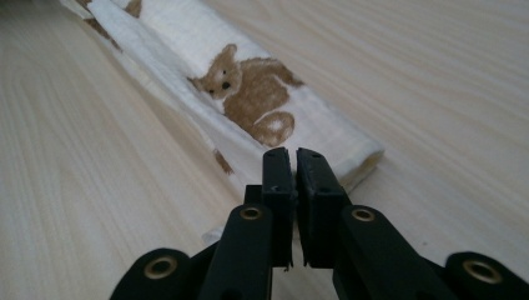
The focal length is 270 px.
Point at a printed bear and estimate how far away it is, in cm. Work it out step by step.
Position in the image: (247, 83)
Endpoints: (229, 118), (280, 63)
Size in the image = √((280 − 229)² + (118 − 63)²) = 75 px
Real size ≈ 4.1 cm
Distance from the camera = focal length × real size ÷ size in the image = 270 × 4.1 ÷ 75 = 14.8 cm
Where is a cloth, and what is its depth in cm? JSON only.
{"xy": [201, 65], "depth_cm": 17.0}
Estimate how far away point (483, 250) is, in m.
0.111
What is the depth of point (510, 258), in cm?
10.8
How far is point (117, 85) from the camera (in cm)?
18.6
